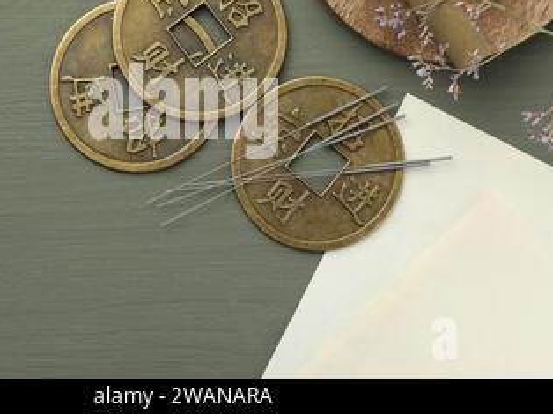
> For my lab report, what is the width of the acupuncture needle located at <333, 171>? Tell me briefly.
It measures about 0.1 centimetres.
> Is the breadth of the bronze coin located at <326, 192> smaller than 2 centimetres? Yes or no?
No.
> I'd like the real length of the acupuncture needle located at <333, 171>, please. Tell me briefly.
I'd say 6.6 centimetres.
